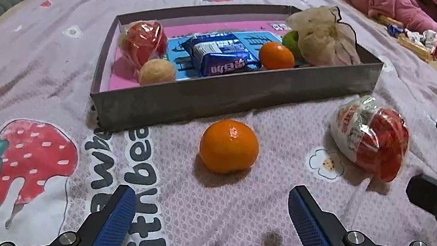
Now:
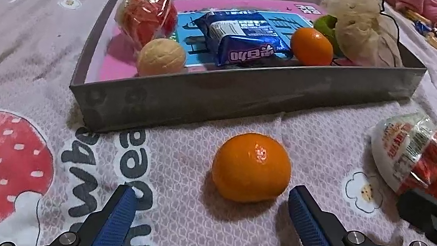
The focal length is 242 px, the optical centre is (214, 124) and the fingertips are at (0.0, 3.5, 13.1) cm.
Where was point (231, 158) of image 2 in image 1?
[212, 139]
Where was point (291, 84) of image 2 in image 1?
[259, 86]
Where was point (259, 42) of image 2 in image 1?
[232, 57]
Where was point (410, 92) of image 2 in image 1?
[371, 85]
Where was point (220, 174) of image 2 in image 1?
[205, 151]
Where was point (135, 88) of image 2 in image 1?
[138, 97]
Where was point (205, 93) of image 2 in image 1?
[192, 98]
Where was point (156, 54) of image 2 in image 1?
[153, 70]
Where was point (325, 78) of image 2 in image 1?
[287, 79]
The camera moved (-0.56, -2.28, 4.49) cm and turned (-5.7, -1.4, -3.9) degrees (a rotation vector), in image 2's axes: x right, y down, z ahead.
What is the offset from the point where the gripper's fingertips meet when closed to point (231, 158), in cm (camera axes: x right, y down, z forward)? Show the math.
In image 1: (212, 139)
Lens distortion: small
With the camera's turn undone = (212, 139) rotated by (5.7, 1.4, 3.9) degrees = (218, 115)
Shift in y = 115 - 158 = -43 px
Pixels from centre = 115 - 124 = -9 px
Depth = (focal length * move down - pixels from centre * move ahead) / shift = (242 * (-2.28) - (-9) * 4.49) / (-43) = (-551.76 - (-40.41)) / (-43) = -511.35 / (-43) = 11.9 cm
Right of the camera = (x - centre x) * depth / focal length = (231 - 214) * 11.9 / 242 = 0.8 cm
Down from the camera = (y - centre y) * depth / focal length = (158 - 124) * 11.9 / 242 = 1.7 cm
Offset = (right, down, depth) - fingertips = (0.8, 1.7, 11.9) - (0.0, 3.5, 13.1) = (0.8, -1.8, -1.2) cm
If I closed now, would that point be between the fingertips? no
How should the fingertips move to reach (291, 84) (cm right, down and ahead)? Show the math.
In image 1: (259, 86)
Lens distortion: too large to triangulate
Depth by eye ≈ 14.5 cm
Right of the camera ≈ 4.8 cm
Down from the camera ≈ -2.5 cm
Offset = (right, down, depth) - fingertips = (4.8, -2.5, 14.5) - (0.0, 3.5, 13.1) = (4.8, -6.0, 1.4) cm
If I closed now, would that point be between the fingertips? no
